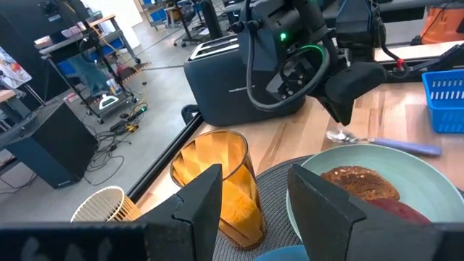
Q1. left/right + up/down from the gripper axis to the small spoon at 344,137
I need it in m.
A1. right: 0.191, down: 0.099

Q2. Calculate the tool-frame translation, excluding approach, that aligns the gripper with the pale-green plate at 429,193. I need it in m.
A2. right: 0.231, down: 0.113

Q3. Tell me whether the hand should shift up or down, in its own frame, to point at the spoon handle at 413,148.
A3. down

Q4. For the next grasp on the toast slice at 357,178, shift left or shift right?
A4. right

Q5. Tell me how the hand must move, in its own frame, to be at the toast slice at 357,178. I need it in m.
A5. right: 0.162, down: 0.117, forward: 0.191

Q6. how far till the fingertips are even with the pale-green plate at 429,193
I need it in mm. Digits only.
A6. 149

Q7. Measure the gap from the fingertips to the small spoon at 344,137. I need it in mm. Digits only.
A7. 373

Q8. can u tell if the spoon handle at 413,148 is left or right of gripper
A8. right

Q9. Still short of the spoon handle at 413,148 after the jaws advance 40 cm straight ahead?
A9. No.

